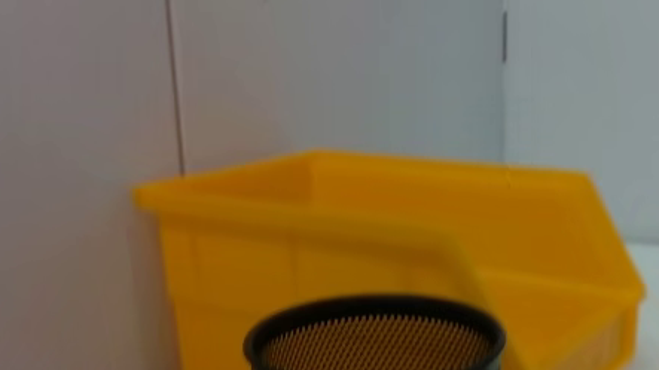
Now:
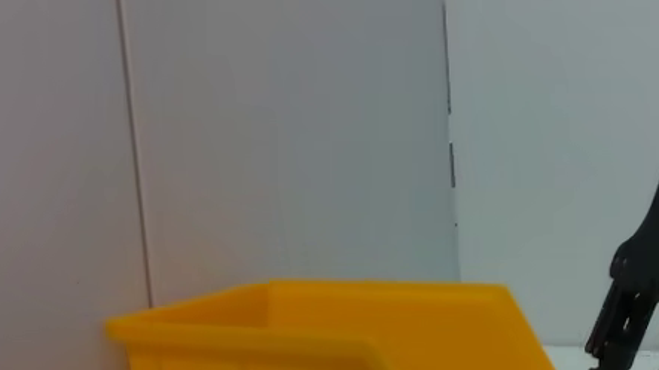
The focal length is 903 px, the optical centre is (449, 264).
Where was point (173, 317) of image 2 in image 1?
[209, 186]
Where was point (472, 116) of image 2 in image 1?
out of view
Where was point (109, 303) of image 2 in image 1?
[138, 167]
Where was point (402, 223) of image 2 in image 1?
[452, 96]
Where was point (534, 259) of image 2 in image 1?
[591, 143]
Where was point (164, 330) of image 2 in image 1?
[202, 201]
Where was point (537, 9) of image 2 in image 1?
out of view
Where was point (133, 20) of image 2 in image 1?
out of view
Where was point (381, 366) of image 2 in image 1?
[460, 257]
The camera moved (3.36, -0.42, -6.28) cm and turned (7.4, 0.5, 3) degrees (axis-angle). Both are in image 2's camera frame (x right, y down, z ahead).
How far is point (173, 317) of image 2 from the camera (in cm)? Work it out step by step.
Same point in image 1: (209, 186)
Lens distortion: small
With the camera's turn undone = (209, 186) rotated by (-7.4, -0.5, -3) degrees = (200, 316)
Disparity in x = 200 - 173 = 27 px
Pixels from centre = 200 - 449 = -249 px
Depth = (focal length × move right - pixels from centre × move ahead) / disparity = (903 × 3.36 - (-249) × (-6.28)) / 27 = (3034.08 - 1563.72) / 27 = 1470.36 / 27 = 54.5 cm
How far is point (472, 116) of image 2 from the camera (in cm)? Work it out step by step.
Same point in image 1: out of view, so can't triangulate
Depth ≈ 87.9 cm
